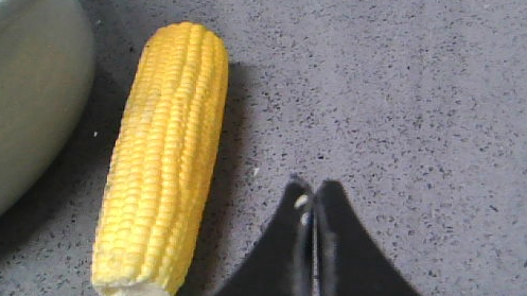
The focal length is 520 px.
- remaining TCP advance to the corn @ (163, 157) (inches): 4.3
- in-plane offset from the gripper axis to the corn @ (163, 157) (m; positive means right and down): -0.066, 0.046
